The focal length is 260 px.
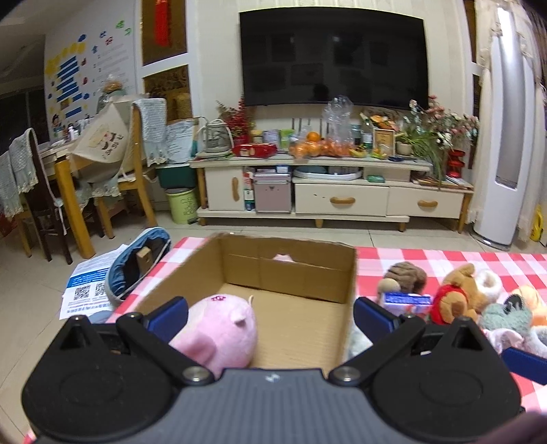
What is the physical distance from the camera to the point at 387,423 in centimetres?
4.2

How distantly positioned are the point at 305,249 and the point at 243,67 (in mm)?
1413

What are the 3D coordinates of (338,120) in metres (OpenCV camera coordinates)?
(0.340, -0.617, 1.179)

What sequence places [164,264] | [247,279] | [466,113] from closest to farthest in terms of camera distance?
[247,279] < [164,264] < [466,113]

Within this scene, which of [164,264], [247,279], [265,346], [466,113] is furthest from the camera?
[466,113]

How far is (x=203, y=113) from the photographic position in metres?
1.487

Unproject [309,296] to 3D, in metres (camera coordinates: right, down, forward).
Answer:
(0.056, 0.083, 0.367)

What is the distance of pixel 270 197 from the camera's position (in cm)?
137.4

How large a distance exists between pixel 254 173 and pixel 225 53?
841 millimetres

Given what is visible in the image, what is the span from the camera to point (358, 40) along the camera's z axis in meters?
1.076

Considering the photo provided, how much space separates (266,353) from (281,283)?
0.371 feet

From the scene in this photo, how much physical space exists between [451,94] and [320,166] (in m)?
1.060

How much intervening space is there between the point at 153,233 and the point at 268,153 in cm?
88.8

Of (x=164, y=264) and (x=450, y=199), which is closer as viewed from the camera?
(x=164, y=264)

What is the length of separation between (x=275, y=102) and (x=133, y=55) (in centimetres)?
117.5

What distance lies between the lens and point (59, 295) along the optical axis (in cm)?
97.8

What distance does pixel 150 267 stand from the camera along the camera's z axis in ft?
1.815

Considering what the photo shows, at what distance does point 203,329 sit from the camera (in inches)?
8.43

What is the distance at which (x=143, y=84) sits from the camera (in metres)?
1.414

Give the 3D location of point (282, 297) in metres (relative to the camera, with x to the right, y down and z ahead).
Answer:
(0.016, 0.087, 0.374)

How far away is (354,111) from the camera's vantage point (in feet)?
4.391

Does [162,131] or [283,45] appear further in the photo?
[162,131]
